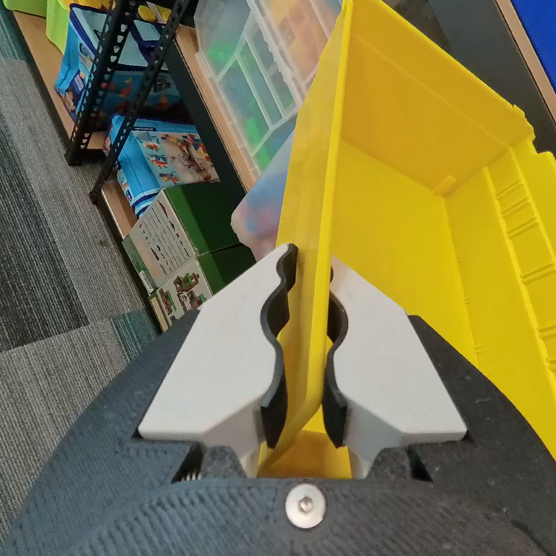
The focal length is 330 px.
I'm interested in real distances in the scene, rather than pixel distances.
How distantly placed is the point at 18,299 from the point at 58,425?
0.359m

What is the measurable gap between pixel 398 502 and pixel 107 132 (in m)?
1.324

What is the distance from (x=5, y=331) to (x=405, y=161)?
3.511 ft

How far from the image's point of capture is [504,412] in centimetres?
6.3

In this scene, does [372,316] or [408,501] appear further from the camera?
[372,316]

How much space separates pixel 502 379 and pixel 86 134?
4.107 ft

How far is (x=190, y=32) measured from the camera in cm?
69.8

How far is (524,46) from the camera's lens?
1.042 feet

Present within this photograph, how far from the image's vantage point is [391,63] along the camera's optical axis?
25.7cm

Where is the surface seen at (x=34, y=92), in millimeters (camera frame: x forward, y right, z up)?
(1207, -795, 618)

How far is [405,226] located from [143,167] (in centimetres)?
96.5

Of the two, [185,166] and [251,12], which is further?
[185,166]

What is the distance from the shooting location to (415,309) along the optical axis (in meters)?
0.255

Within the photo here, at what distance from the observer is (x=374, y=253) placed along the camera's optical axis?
0.263 metres

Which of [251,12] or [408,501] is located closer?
[408,501]

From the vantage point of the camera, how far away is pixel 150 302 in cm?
110.0

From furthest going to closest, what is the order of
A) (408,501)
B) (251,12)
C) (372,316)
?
1. (251,12)
2. (372,316)
3. (408,501)

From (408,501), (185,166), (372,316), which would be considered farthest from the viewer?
(185,166)

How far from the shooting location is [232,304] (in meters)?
0.100

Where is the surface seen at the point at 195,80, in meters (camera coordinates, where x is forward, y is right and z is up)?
(0.683, -0.156, 0.390)

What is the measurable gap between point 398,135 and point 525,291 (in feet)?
0.575

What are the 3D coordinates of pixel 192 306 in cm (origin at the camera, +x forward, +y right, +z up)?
(92.0, -21.8, -7.8)

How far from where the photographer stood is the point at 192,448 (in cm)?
6.4
